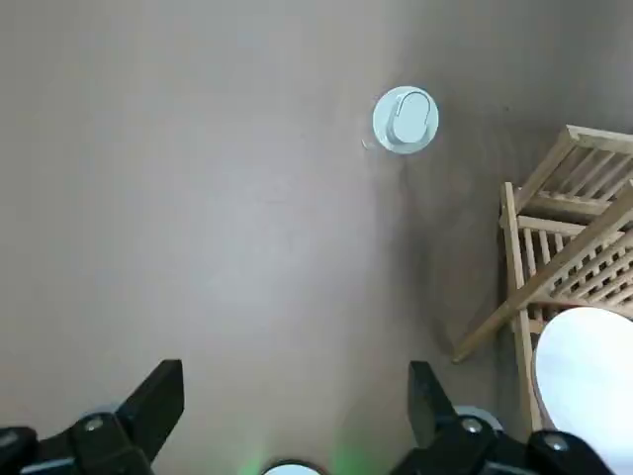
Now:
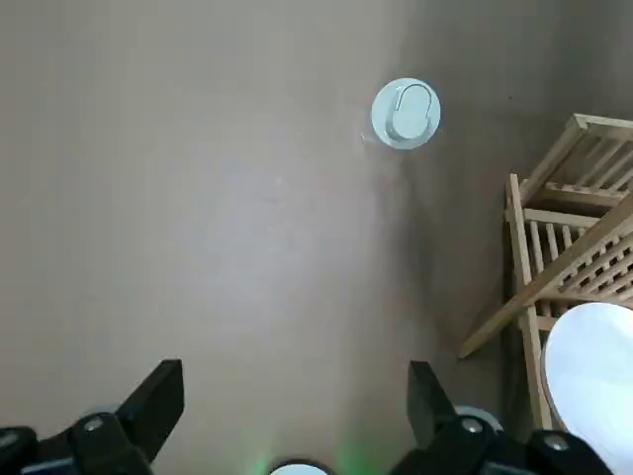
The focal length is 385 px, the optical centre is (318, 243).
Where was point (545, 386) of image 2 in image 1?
[535, 387]
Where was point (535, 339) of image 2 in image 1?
[527, 342]
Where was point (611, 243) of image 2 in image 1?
[601, 248]
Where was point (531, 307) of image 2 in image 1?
[523, 310]
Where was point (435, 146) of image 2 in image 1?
[433, 154]
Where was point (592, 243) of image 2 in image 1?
[583, 247]
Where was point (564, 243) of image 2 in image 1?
[556, 250]
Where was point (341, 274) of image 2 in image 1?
[339, 276]
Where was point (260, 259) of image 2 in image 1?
[260, 260]
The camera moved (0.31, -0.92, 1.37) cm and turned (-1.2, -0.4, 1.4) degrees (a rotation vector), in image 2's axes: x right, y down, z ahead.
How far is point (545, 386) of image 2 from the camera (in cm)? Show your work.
Match in image 1: (535, 387)
Lens distortion: small
With the camera's turn undone = (535, 387) rotated by (1.2, 0.4, -1.4) degrees = (540, 373)
Shift in y = 373 - 386 = -13 px
Pixels from centre = 373 - 243 = 130 px
Depth = (focal length · move down - pixels from centre · move ahead) / shift = (385 · (-0.92) - 130 · 1.37) / (-13) = (-354.2 - 178.1) / (-13) = -532.3 / (-13) = 40.9 cm
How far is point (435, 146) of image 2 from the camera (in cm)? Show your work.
Match in image 1: (433, 154)
Lens distortion: small
With the camera's turn undone = (433, 154) rotated by (1.2, 0.4, -1.4) degrees = (434, 142)
Shift in y = 142 - 146 = -4 px, too small to triangulate
Depth ≈ 55.8 cm
